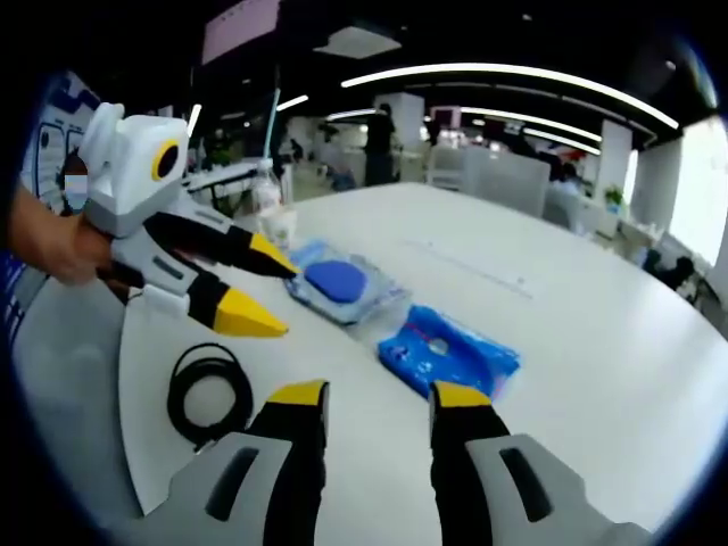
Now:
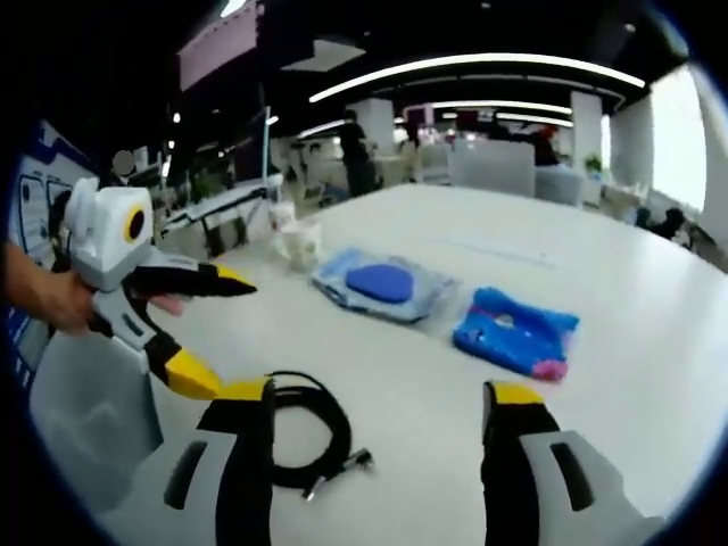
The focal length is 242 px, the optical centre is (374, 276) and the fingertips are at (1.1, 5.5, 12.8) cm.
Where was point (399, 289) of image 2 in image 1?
[349, 289]
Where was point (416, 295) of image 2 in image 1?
[363, 298]
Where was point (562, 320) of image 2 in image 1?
[498, 357]
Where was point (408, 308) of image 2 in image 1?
[348, 311]
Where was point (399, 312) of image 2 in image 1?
[337, 312]
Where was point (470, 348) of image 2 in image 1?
[391, 365]
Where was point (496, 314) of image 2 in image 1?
[430, 336]
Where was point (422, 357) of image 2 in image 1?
[346, 363]
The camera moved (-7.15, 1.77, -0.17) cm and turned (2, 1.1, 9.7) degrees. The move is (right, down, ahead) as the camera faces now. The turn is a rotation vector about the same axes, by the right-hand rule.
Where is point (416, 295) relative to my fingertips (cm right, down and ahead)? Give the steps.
Same point in image 1: (363, 298)
Lens distortion: small
With the camera's turn undone = (363, 298) rotated by (-2, -1.1, -9.7) degrees = (363, 308)
Parallax in x = 363 - 416 = -53 px
Pixels from centre = 363 - 374 = -11 px
Depth = (focal length × move right - pixels from centre × move ahead) / parallax = (242 × (-7.15) - (-11) × (-0.17)) / (-53) = (-1730.3 - 1.87) / (-53) = -1732.17 / (-53) = 32.7 cm
Right of the camera ≈ 5.8 cm
Down from the camera ≈ 2.5 cm
Offset = (right, down, depth) - fingertips = (5.8, 2.5, 32.7) - (1.1, 5.5, 12.8) = (4.7, -3.0, 19.9) cm
Would the fingertips close on that exact spot? no
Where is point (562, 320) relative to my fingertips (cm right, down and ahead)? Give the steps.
Same point in image 1: (498, 357)
Lens distortion: too large to triangulate
Depth ≈ 19.5 cm
Right of the camera ≈ 19.8 cm
Down from the camera ≈ 4.6 cm
Offset = (right, down, depth) - fingertips = (19.8, 4.6, 19.5) - (1.1, 5.5, 12.8) = (18.7, -0.9, 6.7) cm
Would the fingertips close on that exact spot? no
